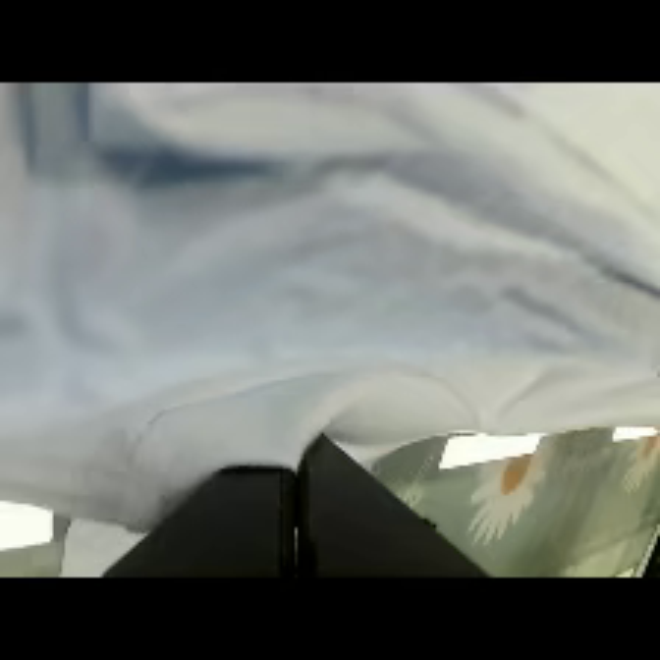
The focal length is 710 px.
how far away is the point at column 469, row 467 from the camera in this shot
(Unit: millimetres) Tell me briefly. Approximately 470 mm.
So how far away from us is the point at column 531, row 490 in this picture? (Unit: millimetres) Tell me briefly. About 560 mm from the camera.
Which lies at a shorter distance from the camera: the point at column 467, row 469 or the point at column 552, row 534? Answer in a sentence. The point at column 467, row 469 sits closer.
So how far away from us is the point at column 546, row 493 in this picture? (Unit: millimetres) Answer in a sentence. It's 583 mm away.
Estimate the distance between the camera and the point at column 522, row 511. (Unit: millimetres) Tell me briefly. Depth: 563 mm.
